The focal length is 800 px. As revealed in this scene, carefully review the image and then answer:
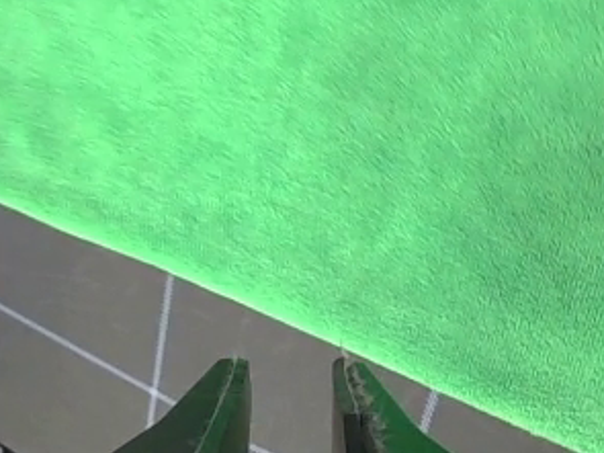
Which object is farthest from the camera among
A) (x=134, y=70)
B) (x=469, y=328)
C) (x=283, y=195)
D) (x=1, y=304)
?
(x=1, y=304)

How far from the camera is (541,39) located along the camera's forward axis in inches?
7.75

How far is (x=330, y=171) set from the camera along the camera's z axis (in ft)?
0.771

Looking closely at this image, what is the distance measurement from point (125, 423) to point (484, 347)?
0.567 feet

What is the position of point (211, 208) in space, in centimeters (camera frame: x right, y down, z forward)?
(-2.9, -0.6, 25.9)

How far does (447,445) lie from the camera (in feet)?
0.825

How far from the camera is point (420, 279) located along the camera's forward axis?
0.742ft

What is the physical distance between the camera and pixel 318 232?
0.241 meters

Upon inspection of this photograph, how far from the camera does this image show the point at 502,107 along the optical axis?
8.10 inches

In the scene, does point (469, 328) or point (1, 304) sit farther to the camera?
point (1, 304)

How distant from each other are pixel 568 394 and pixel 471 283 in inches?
1.52

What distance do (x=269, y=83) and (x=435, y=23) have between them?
0.177 ft

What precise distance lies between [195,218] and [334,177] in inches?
2.10

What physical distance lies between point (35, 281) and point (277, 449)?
0.130m

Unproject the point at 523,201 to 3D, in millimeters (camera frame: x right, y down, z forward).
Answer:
(57, -6, 207)

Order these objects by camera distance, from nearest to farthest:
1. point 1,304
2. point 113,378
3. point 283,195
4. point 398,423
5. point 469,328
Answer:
point 398,423 → point 469,328 → point 283,195 → point 113,378 → point 1,304

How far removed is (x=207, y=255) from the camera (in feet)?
0.856

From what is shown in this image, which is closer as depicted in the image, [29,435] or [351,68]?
[351,68]

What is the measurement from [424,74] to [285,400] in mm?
128

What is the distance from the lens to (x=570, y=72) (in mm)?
195

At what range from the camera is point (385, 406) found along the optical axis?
0.113 metres

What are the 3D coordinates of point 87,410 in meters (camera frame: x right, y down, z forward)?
(-0.093, 0.080, 0.341)

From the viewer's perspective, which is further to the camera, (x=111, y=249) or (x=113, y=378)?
(x=113, y=378)
